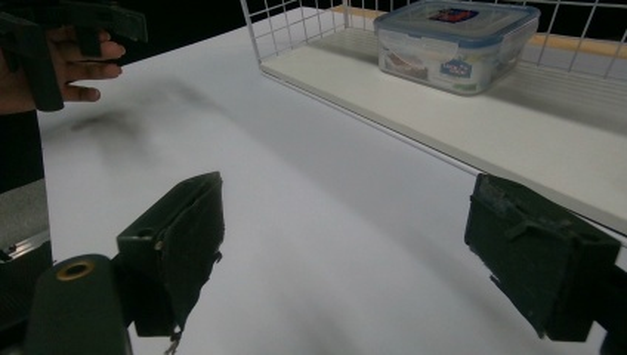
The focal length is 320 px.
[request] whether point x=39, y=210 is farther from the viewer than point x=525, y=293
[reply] Yes.
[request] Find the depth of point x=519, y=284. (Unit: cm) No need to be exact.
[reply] 7 centimetres.
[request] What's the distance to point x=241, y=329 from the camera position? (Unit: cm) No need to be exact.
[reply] 16 centimetres.
